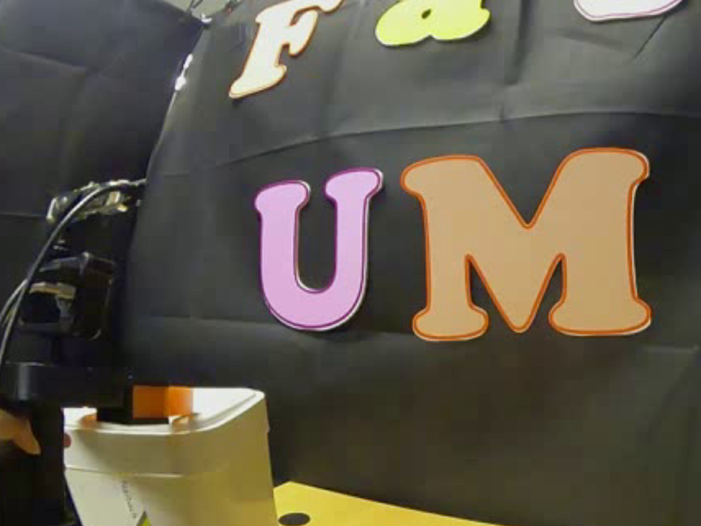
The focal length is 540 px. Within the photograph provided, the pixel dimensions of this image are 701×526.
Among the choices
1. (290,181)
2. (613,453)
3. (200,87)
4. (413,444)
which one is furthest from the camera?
(200,87)

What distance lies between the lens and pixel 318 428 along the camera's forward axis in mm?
921

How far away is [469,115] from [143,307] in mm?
892

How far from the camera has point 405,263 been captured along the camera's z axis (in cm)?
83.7

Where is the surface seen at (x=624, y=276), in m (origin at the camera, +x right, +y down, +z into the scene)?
(0.352, 0.007, 0.641)

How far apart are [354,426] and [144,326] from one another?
66.1 centimetres

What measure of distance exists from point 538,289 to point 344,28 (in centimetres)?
74.2

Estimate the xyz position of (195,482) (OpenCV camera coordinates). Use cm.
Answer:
(-14.6, 19.5, 41.9)

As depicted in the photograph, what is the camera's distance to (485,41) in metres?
0.838

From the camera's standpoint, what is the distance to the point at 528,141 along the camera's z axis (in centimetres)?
74.6

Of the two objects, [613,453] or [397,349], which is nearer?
[613,453]

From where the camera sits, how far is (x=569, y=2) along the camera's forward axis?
76.5 cm

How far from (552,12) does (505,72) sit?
15.5cm

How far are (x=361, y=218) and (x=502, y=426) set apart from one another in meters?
0.438

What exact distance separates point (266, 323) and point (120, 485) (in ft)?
1.951

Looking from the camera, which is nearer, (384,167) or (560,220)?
(560,220)

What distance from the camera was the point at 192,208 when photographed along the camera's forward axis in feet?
3.904

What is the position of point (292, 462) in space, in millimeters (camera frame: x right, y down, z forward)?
(-127, 409, 959)

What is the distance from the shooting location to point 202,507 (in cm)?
41.8

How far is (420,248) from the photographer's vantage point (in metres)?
0.825

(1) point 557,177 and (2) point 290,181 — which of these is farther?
(2) point 290,181

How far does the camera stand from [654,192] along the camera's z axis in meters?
0.632

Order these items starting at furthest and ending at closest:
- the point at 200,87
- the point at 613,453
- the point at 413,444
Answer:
the point at 200,87
the point at 413,444
the point at 613,453
